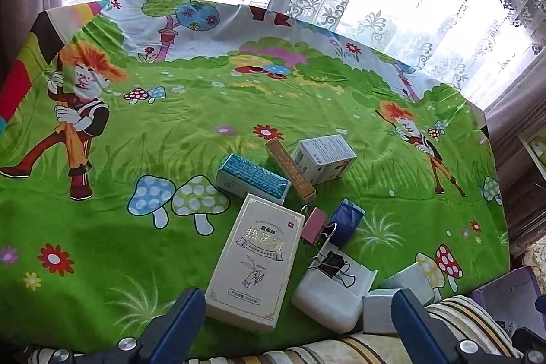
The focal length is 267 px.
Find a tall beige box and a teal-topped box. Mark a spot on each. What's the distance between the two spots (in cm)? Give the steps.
Tall beige box: pixel (255, 264), depth ~ 18.5 cm
Teal-topped box: pixel (252, 177), depth ~ 25.4 cm
Difference in the image plane ~ 7.2 cm
Depth difference = 25.4 - 18.5 = 6.9 cm
Distance = sqrt(difference in the image plane**2 + depth difference**2) = sqrt(7.2**2 + 6.9**2) = 10.0 cm
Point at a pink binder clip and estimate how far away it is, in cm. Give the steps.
Pixel: (314, 224)
Edges: (306, 240), (321, 210)
Size in pixels = sqrt((321 - 306)**2 + (240 - 210)**2) = 34 px
Actual size ~ 3.2 cm
Distance from the camera = focal length * actual size / size in pixels = 267 * 3.2 / 34 = 25.1 cm
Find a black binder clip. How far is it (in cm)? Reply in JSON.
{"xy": [333, 264], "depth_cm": 23.9}
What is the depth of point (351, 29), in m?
0.58
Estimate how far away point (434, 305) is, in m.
0.27
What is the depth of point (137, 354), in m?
0.06
